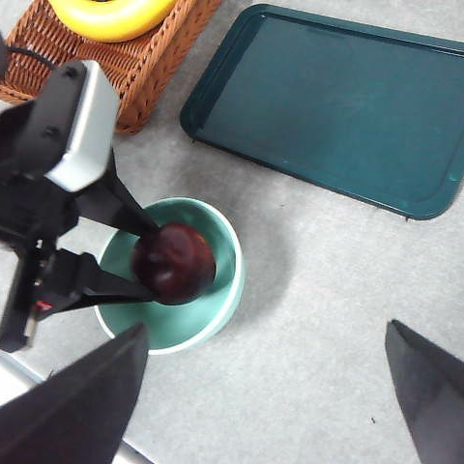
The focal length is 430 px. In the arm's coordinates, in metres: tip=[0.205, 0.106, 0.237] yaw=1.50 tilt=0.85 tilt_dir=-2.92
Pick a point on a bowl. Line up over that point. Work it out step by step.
Bowl: at (176, 326)
Spot straight below the gripper: (360, 394)
Error right in the image ≈ -0.138 m
Error up in the image ≈ 0.052 m
Image right, in the arm's axes = (cos(yaw), sin(yaw)) = (cos(1.50), sin(1.50)) = (0.071, 0.997)
Image up, in the arm's axes = (-sin(yaw), cos(yaw)) = (-0.997, 0.071)
Move = error right · image right + error up · image up = -0.138 · (0.071, 0.997) + 0.052 · (-0.997, 0.071) = (-0.062, -0.134) m
Target = tip + move = (0.205, 0.106) + (-0.062, -0.134) = (0.143, -0.028) m
Length of the move = √((-0.062)² + (-0.134)²) = 0.148 m
Lined up before moving (within 0.02 m)? 0.148 ≥ 0.02, so no
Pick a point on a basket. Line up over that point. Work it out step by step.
Basket: at (139, 65)
Spot straight below the gripper: (360, 394)
Error right in the image ≈ -0.162 m
Error up in the image ≈ 0.273 m
Image right, in the arm's axes = (cos(yaw), sin(yaw)) = (cos(1.50), sin(1.50)) = (0.071, 0.997)
Image up, in the arm's axes = (-sin(yaw), cos(yaw)) = (-0.997, 0.071)
Move = error right · image right + error up · image up = -0.162 · (0.071, 0.997) + 0.273 · (-0.997, 0.071) = (-0.284, -0.142) m
Target = tip + move = (0.205, 0.106) + (-0.284, -0.142) = (-0.079, -0.036) m
Length of the move = √((-0.284)² + (-0.142)²) = 0.318 m
Lined up before moving (within 0.02 m)? 0.318 ≥ 0.02, so no
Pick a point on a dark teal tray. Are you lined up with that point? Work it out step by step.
Dark teal tray: at (371, 113)
Spot straight below the gripper: (360, 394)
Error right in the image ≈ 0.030 m
Error up in the image ≈ 0.228 m
Image right, in the arm's axes = (cos(yaw), sin(yaw)) = (cos(1.50), sin(1.50)) = (0.071, 0.997)
Image up, in the arm's axes = (-sin(yaw), cos(yaw)) = (-0.997, 0.071)
Move = error right · image right + error up · image up = 0.030 · (0.071, 0.997) + 0.228 · (-0.997, 0.071) = (-0.225, 0.046) m
Target = tip + move = (0.205, 0.106) + (-0.225, 0.046) = (-0.020, 0.152) m
Length of the move = √((-0.225)² + 0.046²) = 0.230 m
Lined up (within 0.02 m)? 0.230 ≥ 0.02, so no
